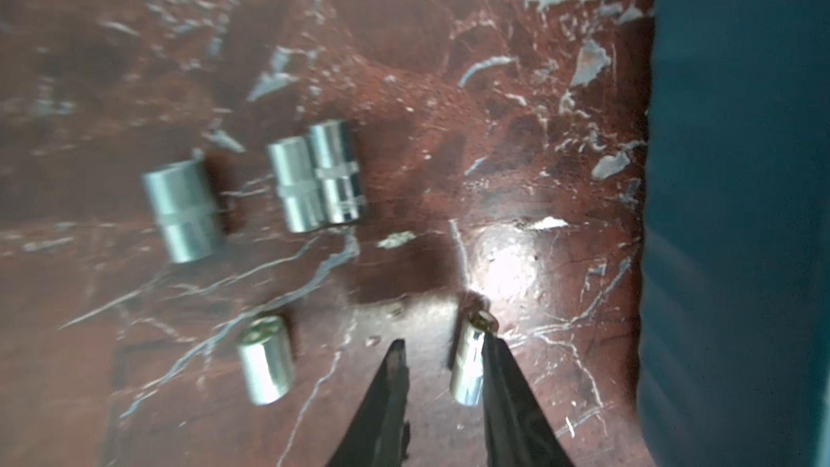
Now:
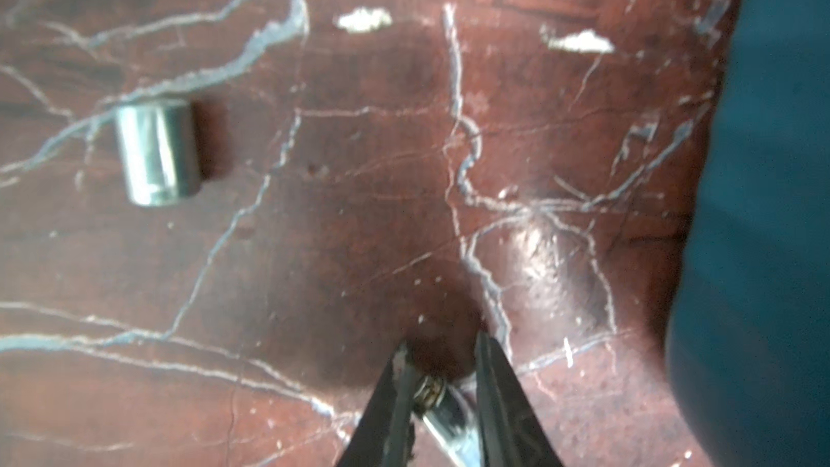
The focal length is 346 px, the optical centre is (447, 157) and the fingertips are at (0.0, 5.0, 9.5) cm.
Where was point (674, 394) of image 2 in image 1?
[647, 446]
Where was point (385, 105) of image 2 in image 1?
[416, 289]
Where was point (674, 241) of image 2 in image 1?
[632, 336]
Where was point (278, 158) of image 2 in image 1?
[344, 339]
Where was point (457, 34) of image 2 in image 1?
[460, 235]
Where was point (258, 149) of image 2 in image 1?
[330, 336]
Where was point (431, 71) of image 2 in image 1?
[446, 262]
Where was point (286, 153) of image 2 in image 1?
[349, 335]
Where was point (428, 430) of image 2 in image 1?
out of view
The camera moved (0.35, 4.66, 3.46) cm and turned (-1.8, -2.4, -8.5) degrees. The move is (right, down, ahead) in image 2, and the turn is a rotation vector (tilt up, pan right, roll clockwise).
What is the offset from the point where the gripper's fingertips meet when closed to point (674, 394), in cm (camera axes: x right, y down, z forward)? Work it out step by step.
Match in image 1: (647, 446)
Lens distortion: small, but non-square pixels can throw off triangulation
Depth by eye: about 8.8 cm
Right of the camera: about 5.8 cm
Down from the camera: about 5.7 cm
Offset = (right, down, depth) - fingertips = (5.8, 5.7, 8.8) - (0.0, 5.0, 9.5) = (5.8, 0.7, -0.7) cm
Between the fingers? no
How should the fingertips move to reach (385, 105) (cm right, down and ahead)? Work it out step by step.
Match in image 1: (416, 289)
Lens distortion: small, but non-square pixels can throw off triangulation
Depth by eye: about 8.0 cm
Right of the camera = (x - centre x) * depth / focal length = (385 - 447) * 8.0 / 346 = -1.4 cm
Down from the camera = (y - centre y) * depth / focal length = (105 - 157) * 8.0 / 346 = -1.2 cm
Offset = (right, down, depth) - fingertips = (-1.4, -1.2, 8.0) - (0.0, 5.0, 9.5) = (-1.4, -6.2, -1.5) cm
Between the fingers? no
